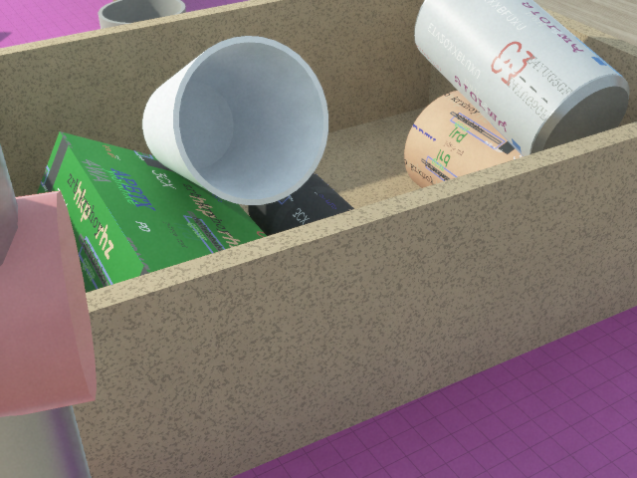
From the lens, the can near 522,71 is about 44.8 cm away.
The camera is separated from the point at 266,430 by 39.7 cm.
Of the point at 378,121 and the cup near 241,120, the one in front from the camera's view is the cup near 241,120.
The distance from the can near 522,71 to the cup near 241,120 is 16.6 cm.
In this image, the depth of the point at 562,260 is roughly 44.3 cm.
In camera coordinates, the point at 507,296 has a depth of 43.5 cm.
As far as I can tell, the point at 83,193 is 43.4 cm from the camera.
Seen from the camera, the point at 352,129 lies at a depth of 69.5 cm.
